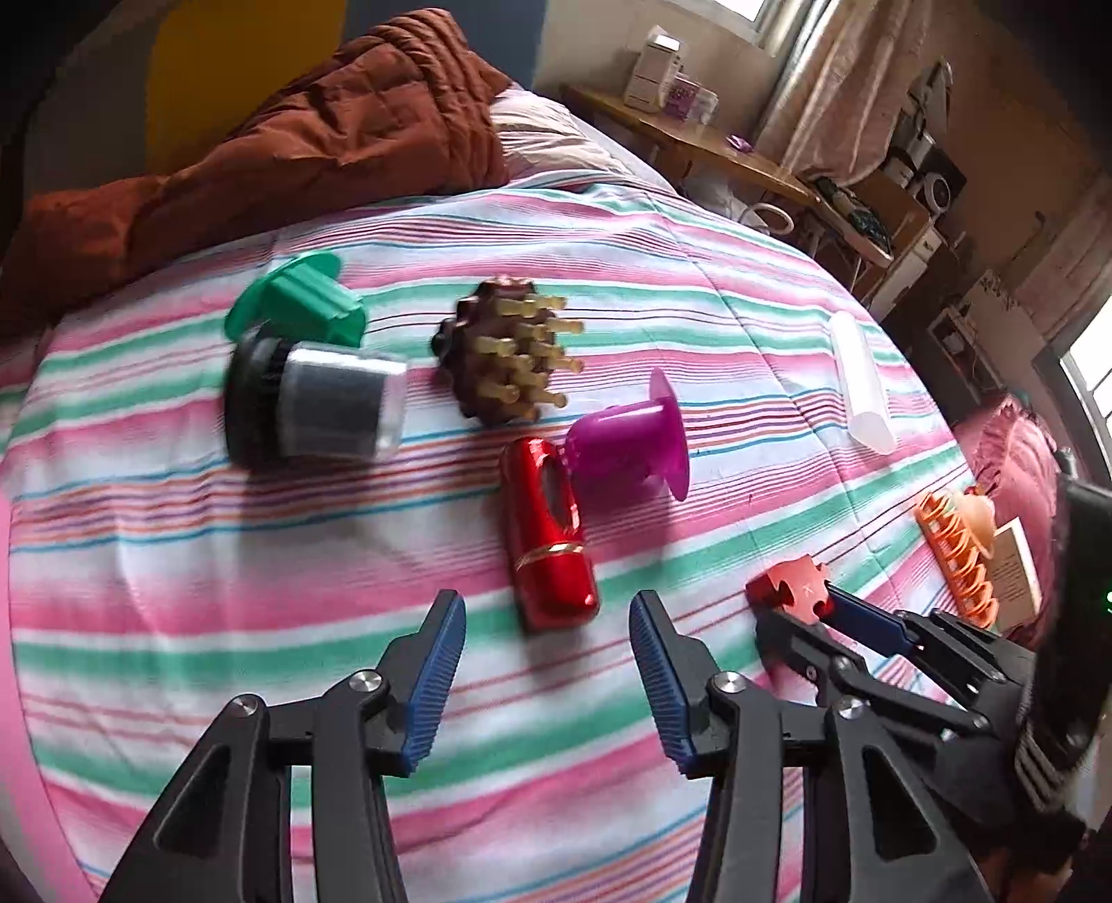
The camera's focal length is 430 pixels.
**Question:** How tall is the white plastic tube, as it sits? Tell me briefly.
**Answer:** I'd say 29 mm.

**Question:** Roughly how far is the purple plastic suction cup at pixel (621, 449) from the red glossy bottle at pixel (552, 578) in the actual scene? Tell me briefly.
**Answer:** It comes to 58 mm.

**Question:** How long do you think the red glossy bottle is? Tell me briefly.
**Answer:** Maybe 70 mm.

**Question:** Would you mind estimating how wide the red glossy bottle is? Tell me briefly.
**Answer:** Looks like 27 mm.

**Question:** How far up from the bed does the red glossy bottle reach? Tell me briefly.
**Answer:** I'd say 21 mm.

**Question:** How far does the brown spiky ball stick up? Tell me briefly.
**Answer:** I'd say 52 mm.

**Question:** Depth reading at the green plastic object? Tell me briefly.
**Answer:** The green plastic object sits about 155 mm away.

